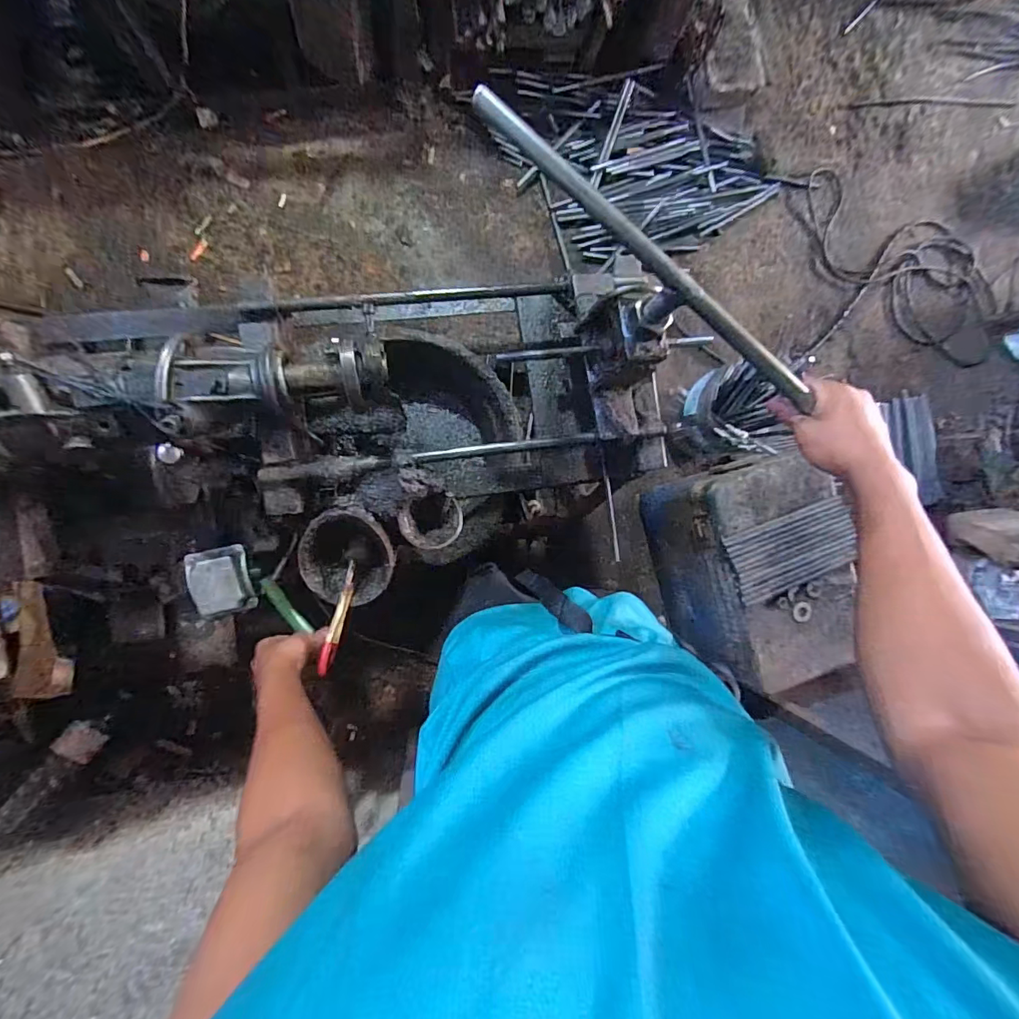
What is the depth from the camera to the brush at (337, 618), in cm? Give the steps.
Edges: (355, 567), (320, 677)
Actual span parallel to the image plane ≈ 15.0 cm
Span in pixels = √((355 - 320)² + (677 - 567)²) = 115 px
Focal length ≈ 480 px
Distance = focal length · actual span / span in pixels = 480 · 15.0 / 115 = 62.6 cm
